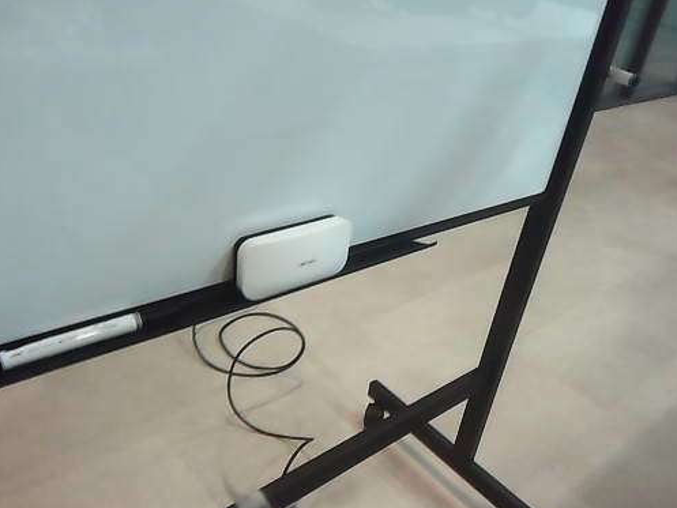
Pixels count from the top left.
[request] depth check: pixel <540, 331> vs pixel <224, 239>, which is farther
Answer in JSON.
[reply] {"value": "pixel <540, 331>"}
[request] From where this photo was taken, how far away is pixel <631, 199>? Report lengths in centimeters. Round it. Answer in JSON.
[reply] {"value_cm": 292}
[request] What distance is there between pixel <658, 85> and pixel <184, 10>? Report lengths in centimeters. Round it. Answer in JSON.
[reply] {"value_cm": 486}
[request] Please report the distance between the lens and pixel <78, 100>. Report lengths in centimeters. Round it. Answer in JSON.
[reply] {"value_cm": 43}
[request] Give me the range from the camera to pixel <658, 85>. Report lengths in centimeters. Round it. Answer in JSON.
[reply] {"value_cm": 454}
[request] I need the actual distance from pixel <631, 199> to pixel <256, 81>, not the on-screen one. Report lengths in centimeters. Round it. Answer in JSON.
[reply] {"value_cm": 280}
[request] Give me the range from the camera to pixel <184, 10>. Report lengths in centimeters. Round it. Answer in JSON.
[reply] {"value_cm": 44}
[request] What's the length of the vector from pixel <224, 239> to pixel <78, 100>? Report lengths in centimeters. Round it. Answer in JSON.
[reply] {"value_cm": 18}
